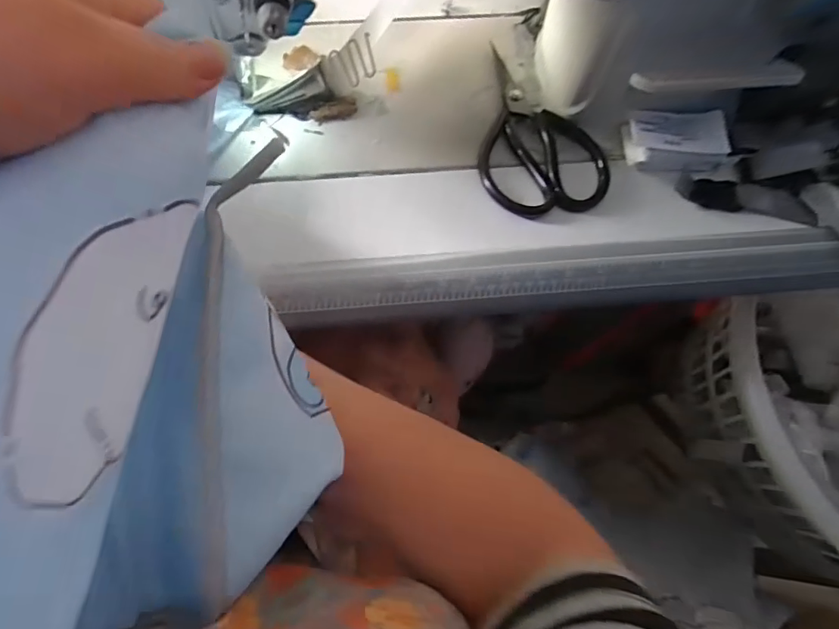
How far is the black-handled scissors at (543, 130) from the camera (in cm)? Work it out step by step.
Opposite edges: (492, 43), (593, 207)
Real size across the view ≈ 16.7 cm
Size in the image = √((593 − 492)² + (207 − 43)²) = 193 px
Focal length ≈ 490 px
Distance = focal length × real size ÷ size in the image = 490 × 16.7 ÷ 193 = 42.4 cm
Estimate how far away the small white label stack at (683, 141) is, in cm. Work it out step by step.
Opposite edges: (622, 141), (729, 140)
Real size across the view ≈ 8.8 cm
Size in the image = √((729 − 622)² + (141 − 140)²) = 107 px
Distance = focal length × real size ÷ size in the image = 490 × 8.8 ÷ 107 = 40.3 cm
